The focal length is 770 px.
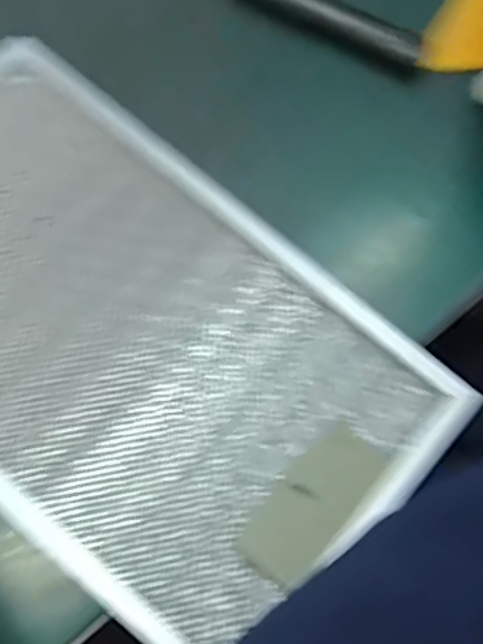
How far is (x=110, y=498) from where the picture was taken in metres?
0.380

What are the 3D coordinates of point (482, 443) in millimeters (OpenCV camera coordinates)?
(160, 81, 521)

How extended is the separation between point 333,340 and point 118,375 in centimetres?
11.8

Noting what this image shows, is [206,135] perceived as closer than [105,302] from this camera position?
No

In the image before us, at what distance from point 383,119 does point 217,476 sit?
0.846ft

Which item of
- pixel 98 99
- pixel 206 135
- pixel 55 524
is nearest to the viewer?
pixel 55 524

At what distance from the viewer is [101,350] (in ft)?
1.351

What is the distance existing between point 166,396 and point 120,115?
170 millimetres

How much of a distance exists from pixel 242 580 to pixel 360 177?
0.927 ft

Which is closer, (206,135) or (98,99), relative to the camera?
(98,99)

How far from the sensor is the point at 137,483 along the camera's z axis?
1.266 feet

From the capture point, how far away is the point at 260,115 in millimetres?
533

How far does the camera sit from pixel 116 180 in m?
0.443

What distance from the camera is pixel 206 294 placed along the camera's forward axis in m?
0.427

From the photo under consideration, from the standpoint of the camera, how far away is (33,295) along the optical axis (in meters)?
0.417

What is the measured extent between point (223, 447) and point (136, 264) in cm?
11.3

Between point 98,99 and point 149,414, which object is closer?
point 149,414

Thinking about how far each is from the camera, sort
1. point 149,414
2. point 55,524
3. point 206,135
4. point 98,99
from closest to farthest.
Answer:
point 55,524
point 149,414
point 98,99
point 206,135

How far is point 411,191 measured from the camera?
0.518m

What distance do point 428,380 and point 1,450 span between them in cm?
22.5

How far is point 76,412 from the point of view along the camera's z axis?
0.396 m

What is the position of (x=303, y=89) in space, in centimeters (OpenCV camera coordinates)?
(3.9, -14.9, 51.7)

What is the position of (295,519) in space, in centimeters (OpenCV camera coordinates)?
(2.7, 9.9, 38.5)
